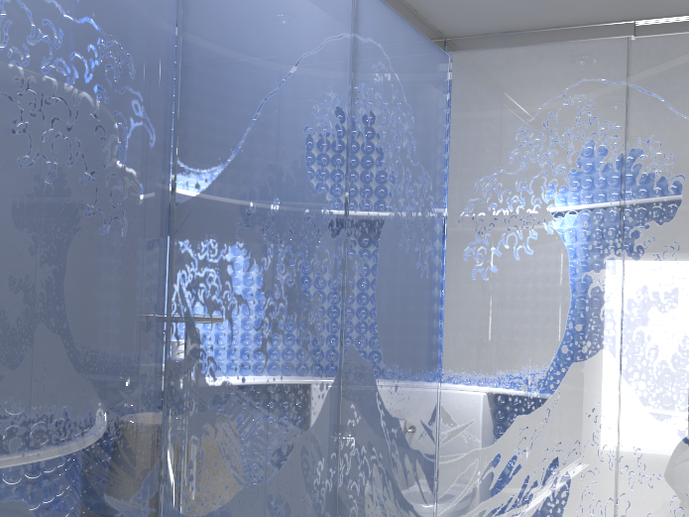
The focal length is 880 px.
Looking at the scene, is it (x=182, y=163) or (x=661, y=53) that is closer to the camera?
(x=182, y=163)

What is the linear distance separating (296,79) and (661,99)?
182cm

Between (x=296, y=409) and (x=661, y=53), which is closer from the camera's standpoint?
(x=296, y=409)

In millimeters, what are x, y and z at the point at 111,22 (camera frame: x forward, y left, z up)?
(2375, 606, 615)

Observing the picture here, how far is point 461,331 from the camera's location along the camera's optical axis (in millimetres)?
4325

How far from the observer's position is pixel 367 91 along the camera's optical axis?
3.66 meters

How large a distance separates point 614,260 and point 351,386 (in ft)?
4.62

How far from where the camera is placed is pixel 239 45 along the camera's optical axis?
2.86 m

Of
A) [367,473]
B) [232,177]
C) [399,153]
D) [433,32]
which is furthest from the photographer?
[433,32]

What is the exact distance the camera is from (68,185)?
7.34ft

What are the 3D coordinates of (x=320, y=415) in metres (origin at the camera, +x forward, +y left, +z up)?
(3.36, 0.09, -0.60)

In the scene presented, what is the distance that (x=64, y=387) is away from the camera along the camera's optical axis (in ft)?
7.28

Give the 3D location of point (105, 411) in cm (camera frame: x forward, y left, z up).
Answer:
(235, 63, -40)

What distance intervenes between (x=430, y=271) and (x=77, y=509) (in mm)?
2409

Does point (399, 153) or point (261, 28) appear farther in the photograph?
point (399, 153)

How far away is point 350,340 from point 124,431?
129 centimetres

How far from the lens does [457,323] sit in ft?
14.2

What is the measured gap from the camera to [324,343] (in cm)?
338

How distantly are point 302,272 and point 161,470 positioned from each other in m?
0.97

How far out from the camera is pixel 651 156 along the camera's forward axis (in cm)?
400

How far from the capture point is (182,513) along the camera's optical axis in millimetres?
2596

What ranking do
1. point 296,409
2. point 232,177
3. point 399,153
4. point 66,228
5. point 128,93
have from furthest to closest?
point 399,153 > point 296,409 > point 232,177 > point 128,93 > point 66,228

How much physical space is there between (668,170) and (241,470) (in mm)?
2386
